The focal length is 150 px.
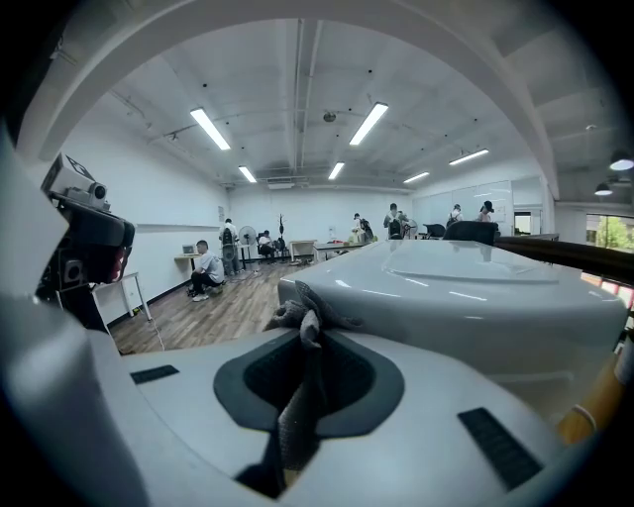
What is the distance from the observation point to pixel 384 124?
2.747 metres

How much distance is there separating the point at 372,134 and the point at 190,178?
16.277 feet

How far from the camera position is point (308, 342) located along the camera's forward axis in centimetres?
9.3

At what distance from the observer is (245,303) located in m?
2.251

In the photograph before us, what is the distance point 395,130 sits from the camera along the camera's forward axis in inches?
114.99

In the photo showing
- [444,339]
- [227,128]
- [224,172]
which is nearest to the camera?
[444,339]

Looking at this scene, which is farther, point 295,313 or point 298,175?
point 298,175

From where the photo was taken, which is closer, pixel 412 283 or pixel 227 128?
pixel 412 283

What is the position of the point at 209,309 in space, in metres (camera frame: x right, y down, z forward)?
(-1.686, 0.904, 2.003)

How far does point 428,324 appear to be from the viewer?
0.068 meters

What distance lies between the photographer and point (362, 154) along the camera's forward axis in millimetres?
4254

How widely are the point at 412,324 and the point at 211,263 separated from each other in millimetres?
3277

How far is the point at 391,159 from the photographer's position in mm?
4442

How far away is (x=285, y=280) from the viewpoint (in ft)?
0.425

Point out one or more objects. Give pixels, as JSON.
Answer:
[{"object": "grey cloth", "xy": [307, 320]}]

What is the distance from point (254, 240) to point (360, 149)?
15.218 ft

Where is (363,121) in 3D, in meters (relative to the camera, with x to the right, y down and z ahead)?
(0.767, -2.153, 1.947)

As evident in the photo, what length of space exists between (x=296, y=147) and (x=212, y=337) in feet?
14.779
